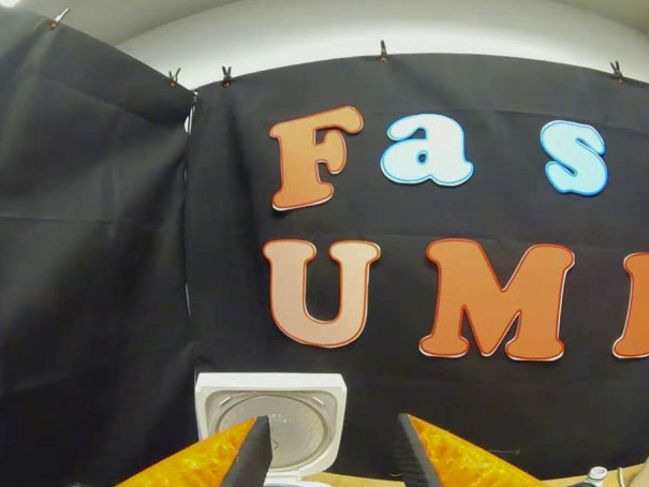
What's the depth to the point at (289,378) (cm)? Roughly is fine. 48 centimeters
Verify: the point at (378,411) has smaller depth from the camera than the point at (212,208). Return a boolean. True
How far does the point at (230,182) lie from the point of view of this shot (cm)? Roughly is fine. 105 centimeters
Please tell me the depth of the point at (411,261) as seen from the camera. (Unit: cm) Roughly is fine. 76 centimeters
